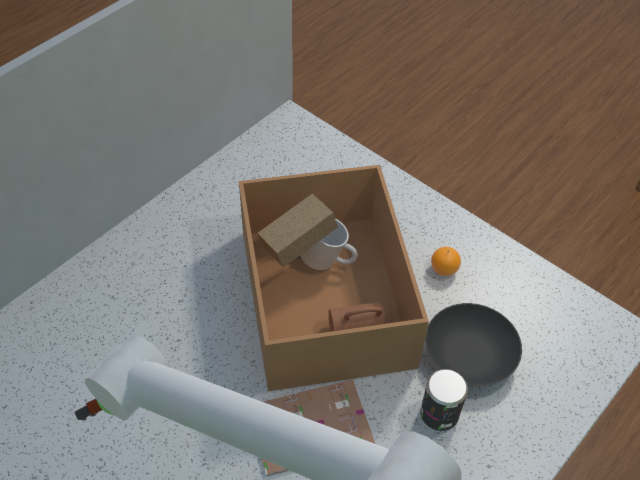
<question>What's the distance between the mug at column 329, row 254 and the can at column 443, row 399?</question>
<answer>They're about 1.3 ft apart.</answer>
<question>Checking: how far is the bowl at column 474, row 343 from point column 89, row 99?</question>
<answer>That's roughly 2.9 ft.</answer>
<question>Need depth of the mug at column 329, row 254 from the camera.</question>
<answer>About 5.6 ft.</answer>
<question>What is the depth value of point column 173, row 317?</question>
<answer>The camera is 5.6 ft from point column 173, row 317.</answer>
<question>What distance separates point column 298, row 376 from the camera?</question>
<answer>5.1 ft, roughly.</answer>
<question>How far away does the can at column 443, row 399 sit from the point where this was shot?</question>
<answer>It's 4.8 ft away.</answer>
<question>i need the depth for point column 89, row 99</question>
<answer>Maybe 5.1 ft.</answer>
